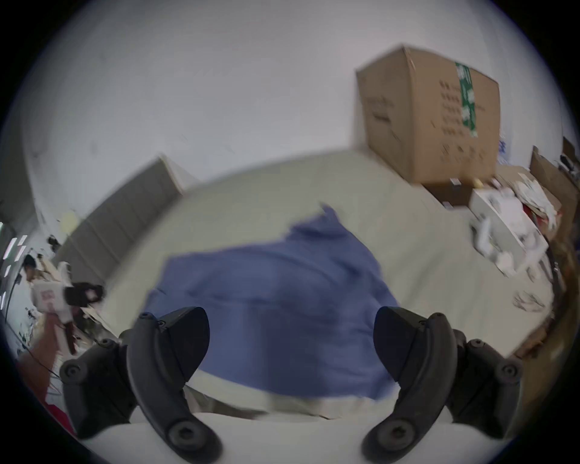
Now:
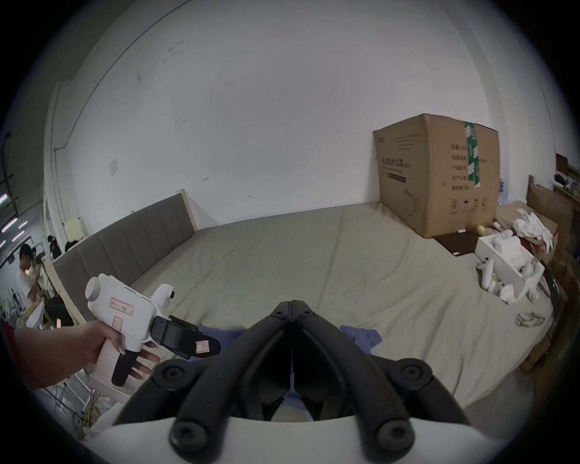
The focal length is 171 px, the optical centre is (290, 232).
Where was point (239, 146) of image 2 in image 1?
[212, 100]
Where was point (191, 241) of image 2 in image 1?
[175, 202]
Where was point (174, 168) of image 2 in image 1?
[151, 135]
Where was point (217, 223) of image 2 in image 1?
[201, 181]
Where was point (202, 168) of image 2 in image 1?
[178, 129]
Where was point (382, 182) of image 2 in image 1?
[369, 125]
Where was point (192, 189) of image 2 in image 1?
[171, 150]
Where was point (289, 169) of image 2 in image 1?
[266, 116]
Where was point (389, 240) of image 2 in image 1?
[370, 184]
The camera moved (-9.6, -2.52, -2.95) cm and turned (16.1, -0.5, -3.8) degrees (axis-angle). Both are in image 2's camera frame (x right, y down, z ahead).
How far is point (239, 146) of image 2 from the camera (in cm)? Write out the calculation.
Same point in image 1: (212, 100)
Lens distortion: too large to triangulate
Depth ~ 107.7 cm
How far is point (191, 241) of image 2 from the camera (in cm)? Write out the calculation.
Same point in image 1: (175, 202)
Lens distortion: too large to triangulate
Depth ~ 110.6 cm
